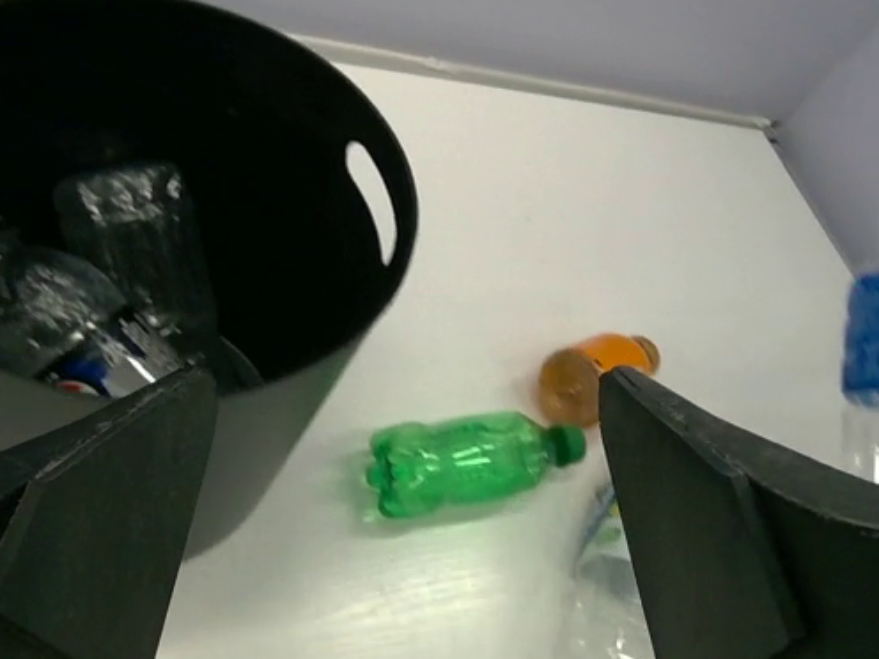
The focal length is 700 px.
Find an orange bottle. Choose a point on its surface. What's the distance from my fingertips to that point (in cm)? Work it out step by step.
Where the fingertips would meet: at (406, 372), depth ~ 14.9 cm
Orange bottle: at (567, 376), depth ~ 52.4 cm
Forward = object depth - fingertip depth = 52.4 - 14.9 = 37.5 cm
Right of the fingertips ~ 10.7 cm
Down from the fingertips ~ 4.4 cm
Distance = sqrt(forward**2 + right**2 + down**2) = sqrt(37.5**2 + 10.7**2 + 4.4**2) = 39.2 cm
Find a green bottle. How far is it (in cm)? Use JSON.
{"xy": [490, 456], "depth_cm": 45.5}
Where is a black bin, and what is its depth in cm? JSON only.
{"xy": [25, 91], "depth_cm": 29.3}
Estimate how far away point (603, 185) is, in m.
0.76
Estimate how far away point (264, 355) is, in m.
0.44
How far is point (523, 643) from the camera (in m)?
0.45
